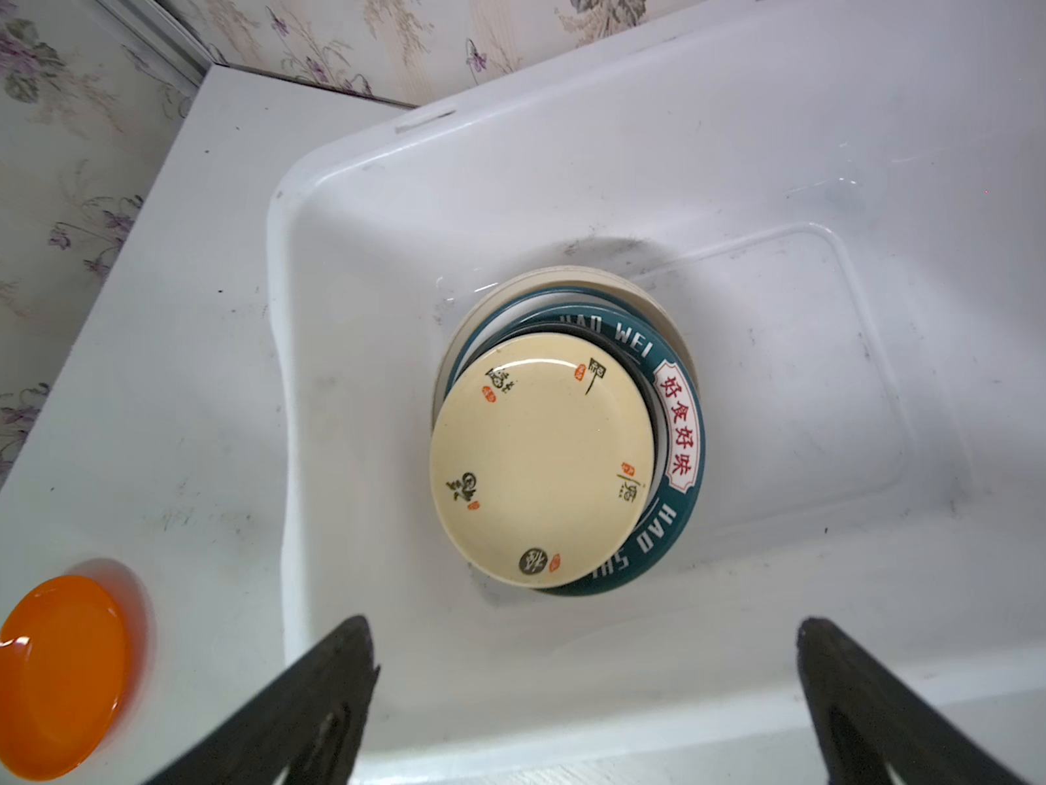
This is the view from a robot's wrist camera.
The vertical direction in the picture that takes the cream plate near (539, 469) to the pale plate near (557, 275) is up.
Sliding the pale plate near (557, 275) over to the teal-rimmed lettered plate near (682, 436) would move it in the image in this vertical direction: down.
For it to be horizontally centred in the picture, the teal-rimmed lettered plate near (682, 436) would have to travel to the left.
